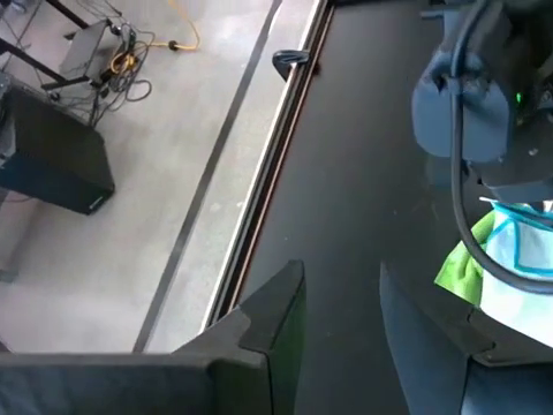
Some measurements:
> Can you tell how far the spot at pixel <175, 129> is from the camera (m)? Round it. Return JSON.
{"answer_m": 2.2}
> Work out how far the spot at pixel <65, 114> is from the camera's viewpoint. Use m. Round it. Return JSON.
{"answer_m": 2.4}
> I need the actual distance from the spot at pixel <202, 285> to the spot at pixel <175, 129>, not the on-screen one. Use m. Round it. Return JSON.
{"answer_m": 1.0}
> Depth reading at the spot at pixel <190, 319> (m)? Round it. Return JSON.
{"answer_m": 1.7}
> please estimate depth for the spot at pixel <202, 285>
Use m. Round it. Return JSON.
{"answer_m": 1.7}
> Which sits further from the lens, the spot at pixel <227, 168> or the spot at pixel <500, 127>? Return JSON.
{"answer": "spot at pixel <227, 168>"}
